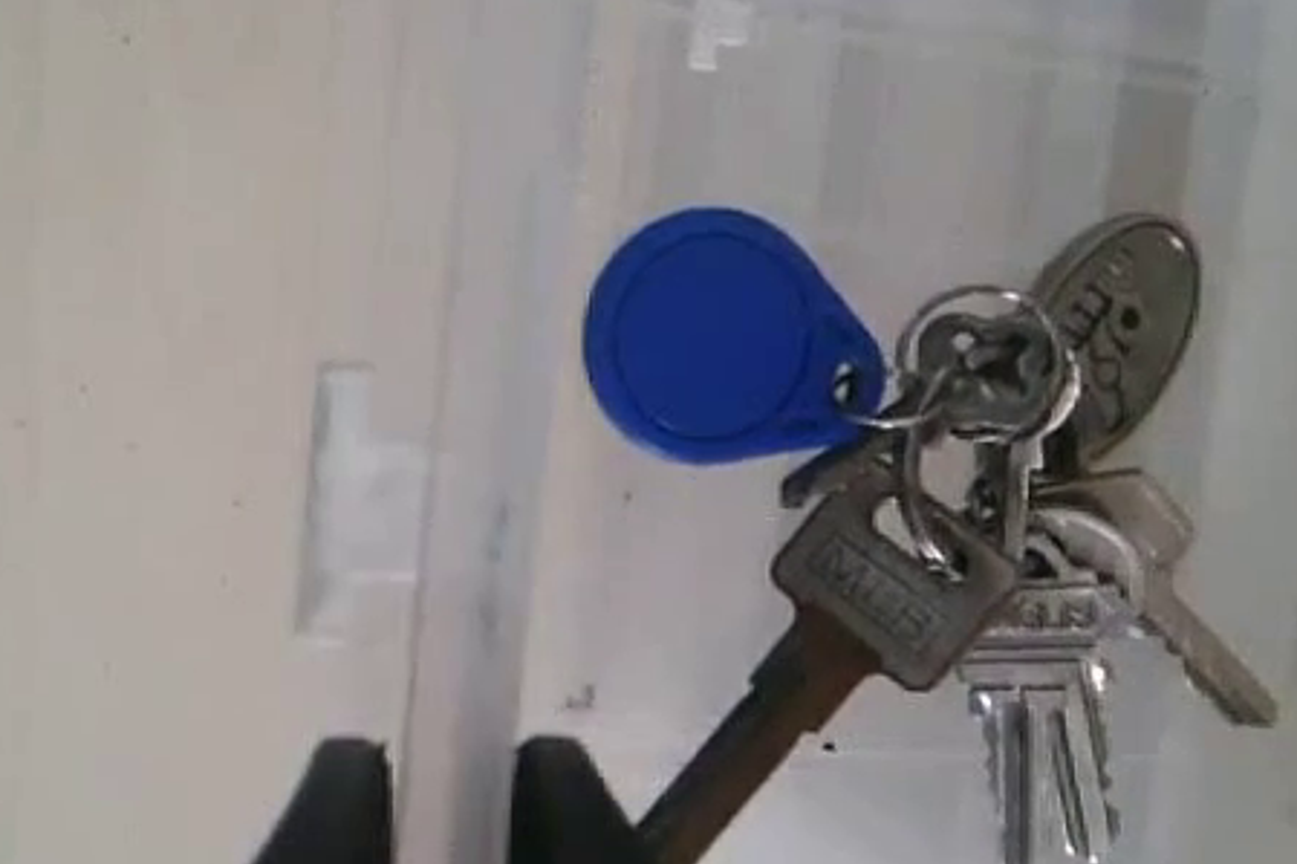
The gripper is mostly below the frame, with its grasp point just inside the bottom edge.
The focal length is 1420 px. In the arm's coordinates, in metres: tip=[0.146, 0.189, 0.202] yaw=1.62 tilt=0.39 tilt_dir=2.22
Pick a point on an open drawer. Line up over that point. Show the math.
Open drawer: at (440, 177)
Where the gripper would land: (141, 477)
Gap right in the picture ≈ 0.066 m
Gap up in the picture ≈ 0.066 m
Picture right, in the arm's axes = (cos(yaw), sin(yaw)) = (cos(1.62), sin(1.62)) = (-0.049, 0.999)
Picture up, in the arm's axes = (-sin(yaw), cos(yaw)) = (-0.999, -0.049)
Move = gap right * picture right + gap up * picture up = 0.066 * (-0.049, 0.999) + 0.066 * (-0.999, -0.049) = (-0.069, 0.063) m
New position = tip + move = (0.146, 0.189) + (-0.069, 0.063) = (0.077, 0.252) m
Distance to move = sqrt((-0.069)^2 + 0.063^2) = 0.093 m
Lined up already (within 0.02 m)? 0.093 >= 0.02, so no
